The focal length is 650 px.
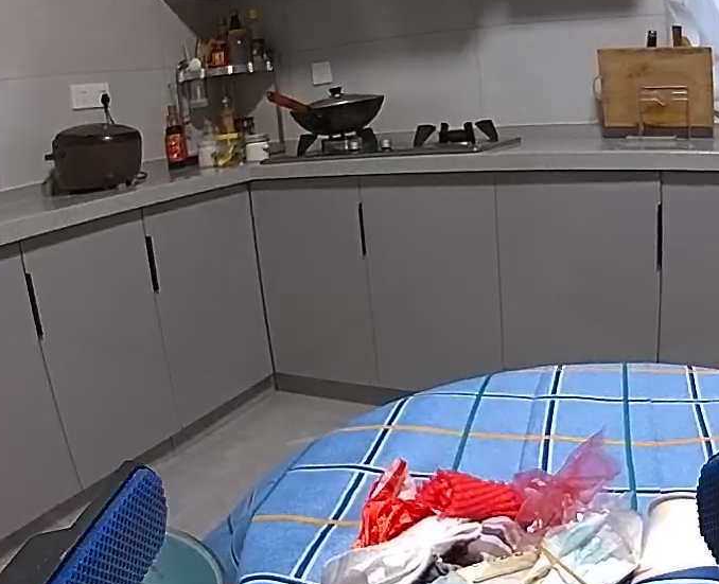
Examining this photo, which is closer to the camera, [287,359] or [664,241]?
[664,241]

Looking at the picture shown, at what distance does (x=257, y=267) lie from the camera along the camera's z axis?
2.124 metres

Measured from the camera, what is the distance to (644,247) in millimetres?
1495

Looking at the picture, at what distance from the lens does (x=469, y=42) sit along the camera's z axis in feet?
6.977

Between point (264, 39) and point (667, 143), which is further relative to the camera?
point (264, 39)

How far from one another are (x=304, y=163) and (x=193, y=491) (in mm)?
984

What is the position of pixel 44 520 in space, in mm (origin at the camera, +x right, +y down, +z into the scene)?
(-804, 573, 1445)

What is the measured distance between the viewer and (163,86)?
7.898 ft

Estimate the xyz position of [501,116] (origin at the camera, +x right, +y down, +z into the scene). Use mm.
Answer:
(476, -600, 2140)

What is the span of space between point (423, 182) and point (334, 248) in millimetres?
362

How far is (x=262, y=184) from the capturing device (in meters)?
2.037

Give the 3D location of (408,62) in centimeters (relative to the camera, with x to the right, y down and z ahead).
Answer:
(16.8, -82.8, 225.9)

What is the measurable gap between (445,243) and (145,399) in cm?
93.5

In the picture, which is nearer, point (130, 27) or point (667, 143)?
point (667, 143)

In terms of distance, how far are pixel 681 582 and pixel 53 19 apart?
90.94 inches

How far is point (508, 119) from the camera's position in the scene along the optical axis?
83.81 inches

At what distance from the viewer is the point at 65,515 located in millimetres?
1504

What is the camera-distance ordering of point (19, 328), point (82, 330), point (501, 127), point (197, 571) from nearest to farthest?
1. point (197, 571)
2. point (19, 328)
3. point (82, 330)
4. point (501, 127)

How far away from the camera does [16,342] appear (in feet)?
4.506

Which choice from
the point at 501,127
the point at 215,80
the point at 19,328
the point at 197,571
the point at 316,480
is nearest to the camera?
the point at 197,571

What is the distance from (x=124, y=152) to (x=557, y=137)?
4.358 ft

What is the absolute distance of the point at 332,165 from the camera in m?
1.851

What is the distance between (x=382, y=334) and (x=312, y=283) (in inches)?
10.81
